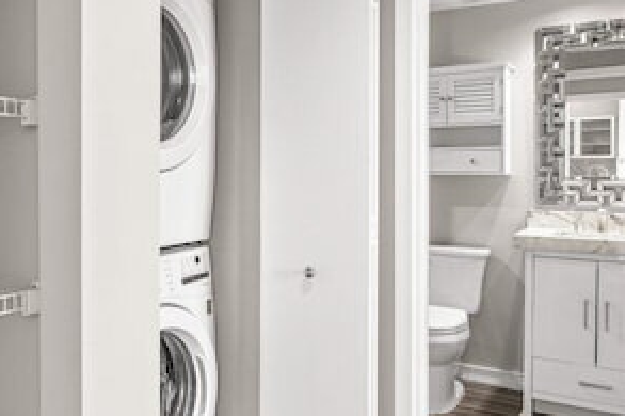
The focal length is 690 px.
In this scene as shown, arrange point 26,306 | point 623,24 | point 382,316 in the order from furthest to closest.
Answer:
1. point 623,24
2. point 382,316
3. point 26,306

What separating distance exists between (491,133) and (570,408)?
1.51 meters

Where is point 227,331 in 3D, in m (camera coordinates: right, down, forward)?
(-0.31, 0.43, 2.42)

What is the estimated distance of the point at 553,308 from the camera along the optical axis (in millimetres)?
3689

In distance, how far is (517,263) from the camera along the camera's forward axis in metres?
4.19

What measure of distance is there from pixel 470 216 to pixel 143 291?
3.04 metres

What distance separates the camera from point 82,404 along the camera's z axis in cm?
137

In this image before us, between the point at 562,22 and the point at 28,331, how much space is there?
348 cm

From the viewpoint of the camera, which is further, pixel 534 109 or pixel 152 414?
pixel 534 109

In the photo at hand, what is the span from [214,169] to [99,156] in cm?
98

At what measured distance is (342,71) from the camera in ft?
6.75

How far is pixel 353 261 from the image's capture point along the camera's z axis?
208 cm

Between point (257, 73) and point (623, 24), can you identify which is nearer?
point (257, 73)

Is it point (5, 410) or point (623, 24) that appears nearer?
point (5, 410)

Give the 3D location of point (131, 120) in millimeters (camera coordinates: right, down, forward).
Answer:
(-404, -195, 1481)

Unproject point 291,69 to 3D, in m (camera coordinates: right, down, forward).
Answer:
(-0.07, -0.43, 2.14)

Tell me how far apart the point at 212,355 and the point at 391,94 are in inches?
40.3

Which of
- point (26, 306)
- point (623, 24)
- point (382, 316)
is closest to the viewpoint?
point (26, 306)

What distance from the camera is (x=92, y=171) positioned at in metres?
1.38

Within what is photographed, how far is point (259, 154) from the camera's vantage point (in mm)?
2300

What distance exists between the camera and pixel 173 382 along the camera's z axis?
2266mm

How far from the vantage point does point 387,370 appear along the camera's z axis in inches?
86.0

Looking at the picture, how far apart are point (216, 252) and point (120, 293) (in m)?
0.95
